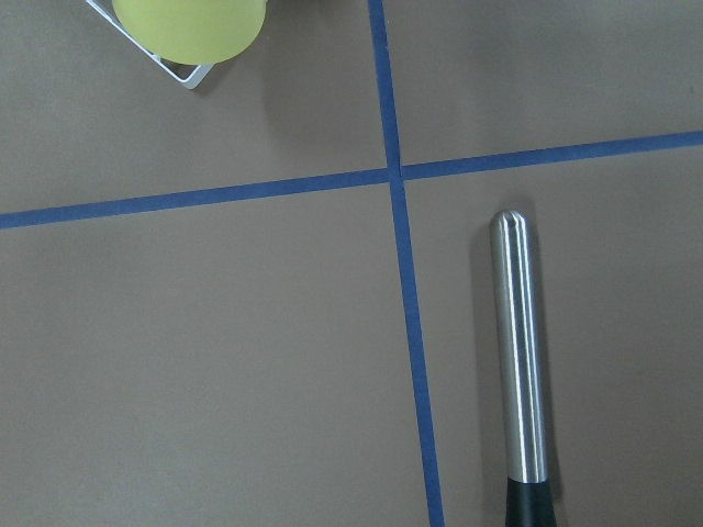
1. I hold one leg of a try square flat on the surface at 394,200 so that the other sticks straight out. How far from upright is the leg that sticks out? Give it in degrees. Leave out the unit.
0
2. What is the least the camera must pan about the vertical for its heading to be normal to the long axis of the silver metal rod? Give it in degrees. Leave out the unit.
86
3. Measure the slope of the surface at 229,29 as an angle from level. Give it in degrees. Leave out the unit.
74
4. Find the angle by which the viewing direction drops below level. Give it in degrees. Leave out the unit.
89
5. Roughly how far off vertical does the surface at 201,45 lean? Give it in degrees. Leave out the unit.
23
